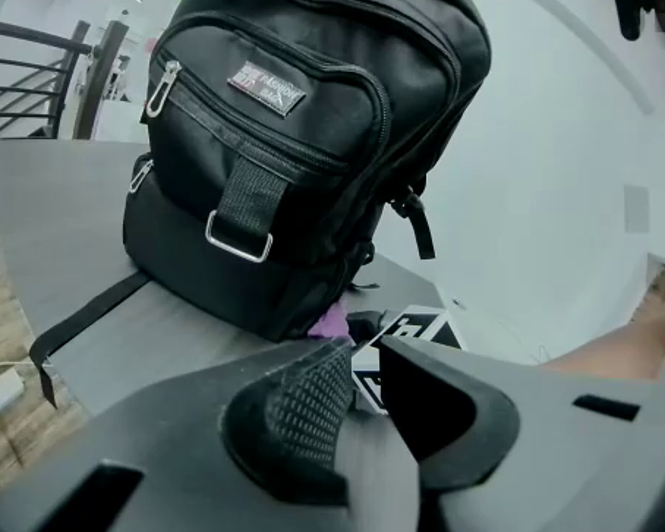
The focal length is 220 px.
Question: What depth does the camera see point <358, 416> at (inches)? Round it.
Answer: 12

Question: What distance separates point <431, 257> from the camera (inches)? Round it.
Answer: 12

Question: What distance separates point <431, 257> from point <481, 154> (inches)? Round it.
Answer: 25

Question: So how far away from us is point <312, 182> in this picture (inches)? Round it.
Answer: 5

